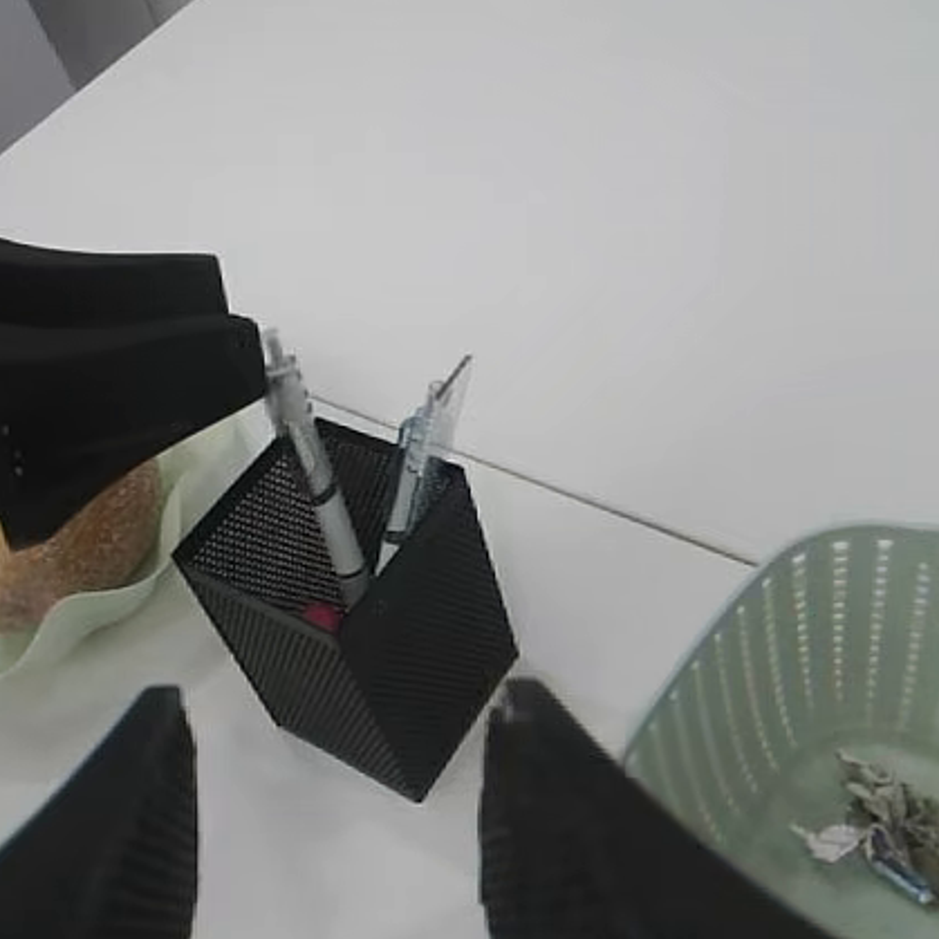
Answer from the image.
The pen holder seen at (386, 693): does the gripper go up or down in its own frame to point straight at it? down
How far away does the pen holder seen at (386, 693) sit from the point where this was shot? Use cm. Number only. 34.9
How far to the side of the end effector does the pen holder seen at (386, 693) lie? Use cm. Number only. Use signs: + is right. 2.0
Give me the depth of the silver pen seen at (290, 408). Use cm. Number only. 37.0
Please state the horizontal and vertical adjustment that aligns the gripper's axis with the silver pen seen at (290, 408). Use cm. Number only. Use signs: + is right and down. -1.0, 5.7
